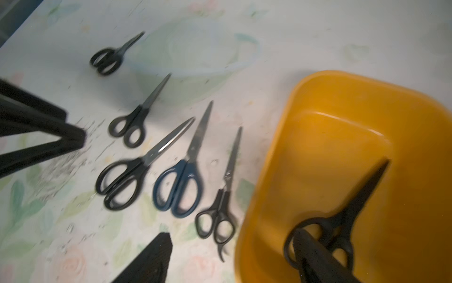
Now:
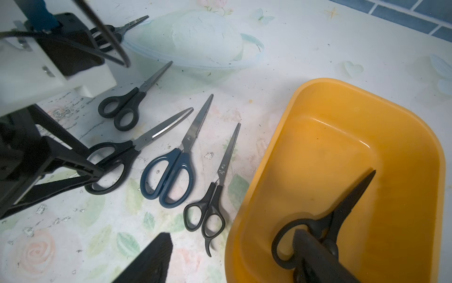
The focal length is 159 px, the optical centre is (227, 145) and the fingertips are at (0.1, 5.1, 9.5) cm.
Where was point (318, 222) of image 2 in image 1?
[330, 220]
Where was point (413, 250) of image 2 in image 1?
[431, 243]
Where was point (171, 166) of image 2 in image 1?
[179, 177]
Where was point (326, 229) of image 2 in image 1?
[339, 226]
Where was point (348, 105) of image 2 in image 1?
[351, 95]
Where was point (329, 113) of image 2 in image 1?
[332, 105]
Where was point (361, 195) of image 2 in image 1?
[374, 188]
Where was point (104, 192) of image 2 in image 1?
[121, 208]
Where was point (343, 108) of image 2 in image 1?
[346, 98]
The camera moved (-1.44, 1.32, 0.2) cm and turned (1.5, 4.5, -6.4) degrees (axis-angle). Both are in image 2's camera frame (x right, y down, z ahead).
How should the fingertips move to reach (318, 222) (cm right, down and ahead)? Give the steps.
Same point in image 1: (330, 220)
Lens distortion: small
Corrected for the turn = (330, 220) rotated by (-1.5, -4.5, 6.4) degrees = (306, 232)
Disparity in x = 306 - 318 = -12 px
Pixels from centre = 306 - 227 = 79 px
Depth = (focal length * move right - pixels from centre * move ahead) / disparity = (159 * (-1.44) - 79 * 0.2) / (-12) = (-228.96 - 15.8) / (-12) = -244.76 / (-12) = 20.4 cm
Right of the camera ≈ 11.7 cm
Down from the camera ≈ 9.2 cm
Offset = (right, down, depth) - fingertips = (11.7, 9.2, 20.4) - (0.1, 5.1, 9.5) = (11.6, 4.1, 10.9) cm
Between the fingers? no
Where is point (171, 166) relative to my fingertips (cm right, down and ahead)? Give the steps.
Same point in image 1: (179, 177)
Lens distortion: small
Corrected for the turn = (179, 177) rotated by (-1.5, -4.5, 6.4) degrees = (161, 176)
Disparity in x = 161 - 171 = -10 px
Pixels from centre = 161 - 227 = -66 px
Depth = (focal length * move right - pixels from centre * move ahead) / disparity = (159 * (-1.44) - (-66) * 0.2) / (-10) = (-228.96 - (-13.2)) / (-10) = -215.76 / (-10) = 21.6 cm
Right of the camera ≈ -7.6 cm
Down from the camera ≈ 2.6 cm
Offset = (right, down, depth) - fingertips = (-7.6, 2.6, 21.6) - (0.1, 5.1, 9.5) = (-7.7, -2.5, 12.1) cm
Between the fingers? no
